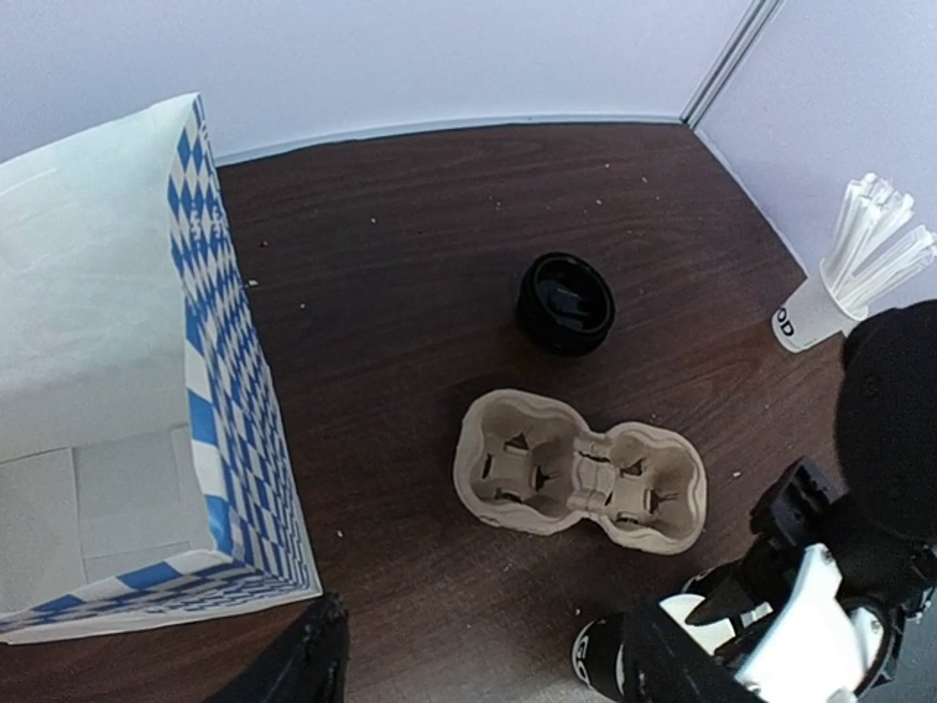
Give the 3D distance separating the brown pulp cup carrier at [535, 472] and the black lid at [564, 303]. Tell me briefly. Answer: Best guess: 155 mm.
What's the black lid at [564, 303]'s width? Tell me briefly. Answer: Approximately 88 mm.
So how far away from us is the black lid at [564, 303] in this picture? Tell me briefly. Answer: It's about 445 mm away.
